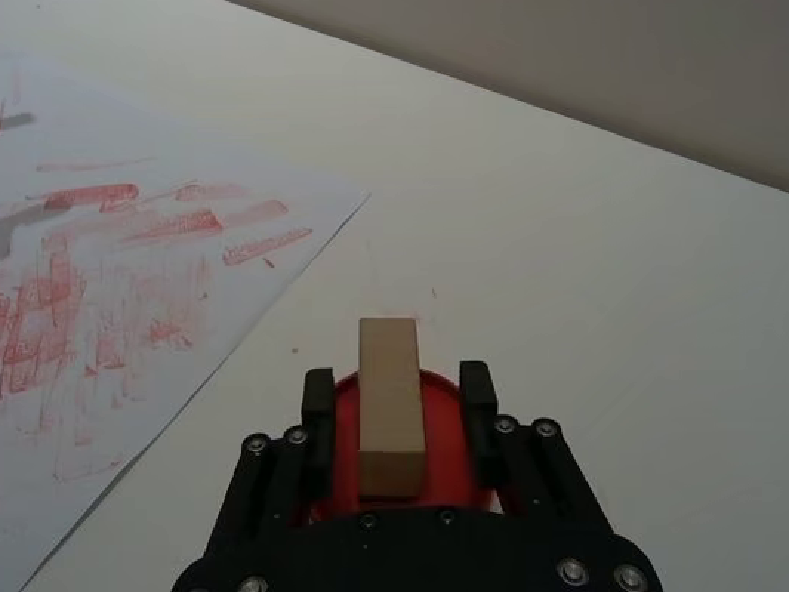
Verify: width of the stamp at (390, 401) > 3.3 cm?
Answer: no
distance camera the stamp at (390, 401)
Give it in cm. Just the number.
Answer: 15.5
